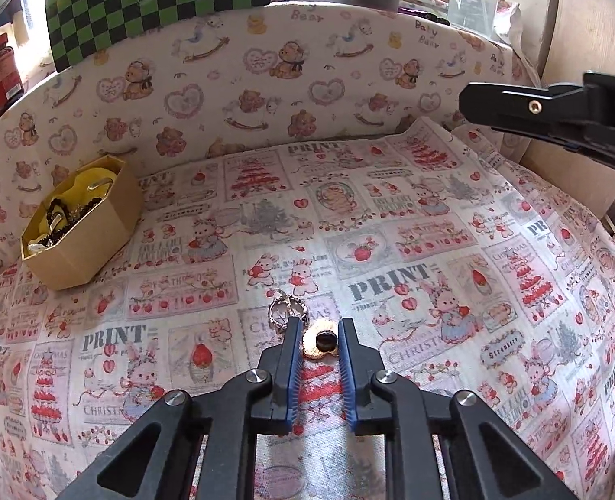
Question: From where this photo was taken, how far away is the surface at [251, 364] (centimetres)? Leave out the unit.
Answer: 12.2

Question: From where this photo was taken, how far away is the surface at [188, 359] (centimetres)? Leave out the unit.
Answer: 12.0

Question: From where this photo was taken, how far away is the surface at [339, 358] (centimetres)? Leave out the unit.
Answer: 11.4

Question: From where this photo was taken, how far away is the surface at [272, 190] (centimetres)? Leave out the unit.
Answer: 20.5

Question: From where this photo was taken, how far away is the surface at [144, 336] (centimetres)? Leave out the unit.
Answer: 12.5

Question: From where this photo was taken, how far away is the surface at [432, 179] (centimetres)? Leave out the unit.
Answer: 21.7

